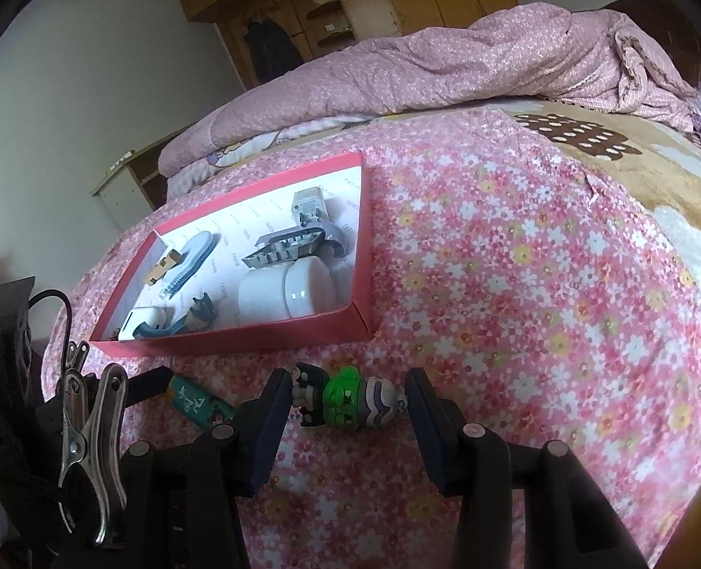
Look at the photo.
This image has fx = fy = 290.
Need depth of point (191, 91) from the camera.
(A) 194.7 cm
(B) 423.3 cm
(A) 194.7 cm
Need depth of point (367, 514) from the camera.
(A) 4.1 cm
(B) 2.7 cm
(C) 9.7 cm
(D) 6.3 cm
(C) 9.7 cm
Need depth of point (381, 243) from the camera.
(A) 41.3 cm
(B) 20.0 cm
(B) 20.0 cm
